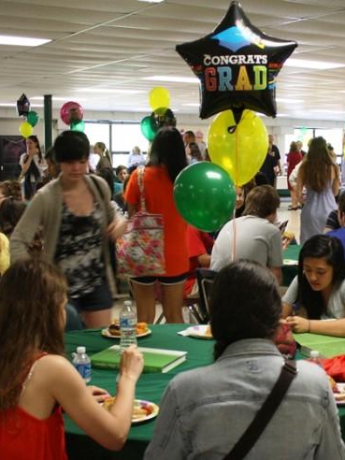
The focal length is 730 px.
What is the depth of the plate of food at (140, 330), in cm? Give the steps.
Opposite edges: (100, 331), (151, 331)
Physical size ≈ 22.6 cm
Size in pixels = 151 - 100 = 51 px
Depth = focal length * physical size / size in pixels = 730 * 22.6 / 51 = 323.5 cm
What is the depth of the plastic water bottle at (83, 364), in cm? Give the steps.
Opposite edges: (76, 347), (90, 380)
Physical size ≈ 12.8 cm
Size in pixels = sqrt((90 - 76)^2 + (380 - 347)^2) = 36 px
Depth = focal length * physical size / size in pixels = 730 * 12.8 / 36 = 259.6 cm
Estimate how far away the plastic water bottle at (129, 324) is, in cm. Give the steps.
Opposite edges: (127, 300), (127, 347)
Physical size ≈ 18.8 cm
Size in pixels = 347 - 300 = 47 px
Depth = focal length * physical size / size in pixels = 730 * 18.8 / 47 = 292.0 cm
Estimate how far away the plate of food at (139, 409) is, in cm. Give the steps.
Opposite edges: (102, 404), (159, 410)
Physical size ≈ 17.8 cm
Size in pixels = sqrt((159 - 102)^2 + (410 - 404)^2) = 57 px
Depth = focal length * physical size / size in pixels = 730 * 17.8 / 57 = 228.0 cm
